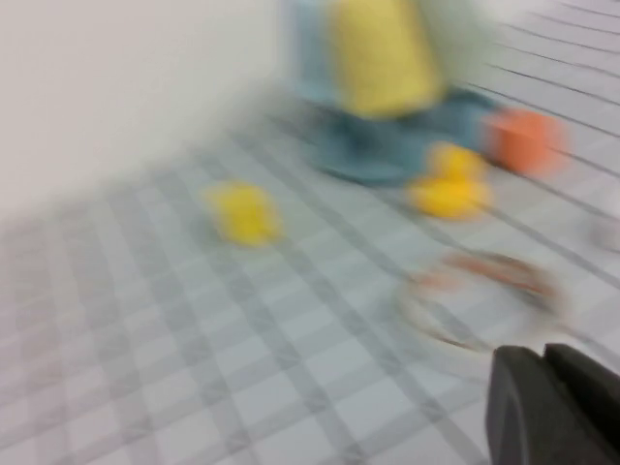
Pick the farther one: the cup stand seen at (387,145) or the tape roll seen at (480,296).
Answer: My answer is the cup stand.
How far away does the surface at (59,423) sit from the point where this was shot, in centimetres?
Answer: Roughly 36.3 cm.
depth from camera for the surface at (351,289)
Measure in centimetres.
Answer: 41.2 cm, roughly.
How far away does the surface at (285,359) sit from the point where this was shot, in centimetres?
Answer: Approximately 36.7 cm.
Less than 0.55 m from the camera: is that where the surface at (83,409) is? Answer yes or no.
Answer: Yes.
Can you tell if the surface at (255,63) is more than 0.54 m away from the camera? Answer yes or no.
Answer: Yes.
